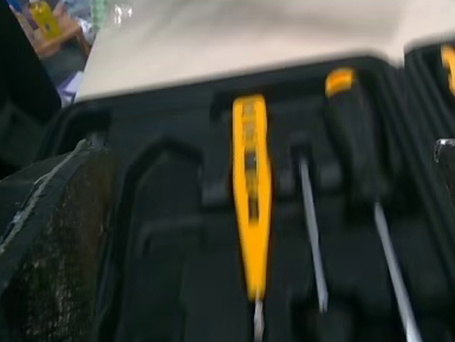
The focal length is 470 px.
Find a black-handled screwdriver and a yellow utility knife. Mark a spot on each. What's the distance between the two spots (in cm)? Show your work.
Black-handled screwdriver: at (348, 108), depth ~ 22.8 cm
Yellow utility knife: at (251, 114), depth ~ 24.3 cm
Gap across the image ~ 4.8 cm
Depth gap = 24.3 - 22.8 = 1.5 cm
Total distance = sqrt(gap across the image**2 + depth gap**2) = sqrt(4.8**2 + 1.5**2) = 5.0 cm
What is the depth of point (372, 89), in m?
0.24
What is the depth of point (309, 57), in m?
0.29
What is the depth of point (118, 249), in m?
0.20
